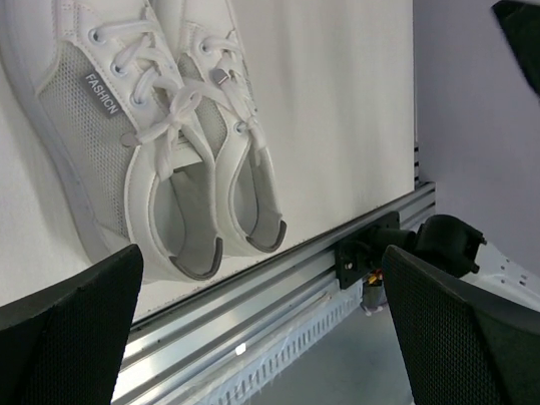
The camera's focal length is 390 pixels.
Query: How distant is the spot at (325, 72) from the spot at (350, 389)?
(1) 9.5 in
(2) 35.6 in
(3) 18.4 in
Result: 3
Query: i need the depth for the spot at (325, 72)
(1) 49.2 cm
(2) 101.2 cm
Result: 1
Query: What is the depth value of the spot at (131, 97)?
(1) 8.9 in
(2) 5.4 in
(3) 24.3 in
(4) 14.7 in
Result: 1
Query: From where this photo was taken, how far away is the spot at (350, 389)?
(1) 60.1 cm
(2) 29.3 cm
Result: 1
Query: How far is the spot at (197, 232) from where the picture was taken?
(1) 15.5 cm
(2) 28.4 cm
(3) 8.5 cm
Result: 2
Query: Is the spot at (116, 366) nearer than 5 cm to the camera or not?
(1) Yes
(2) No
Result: 2
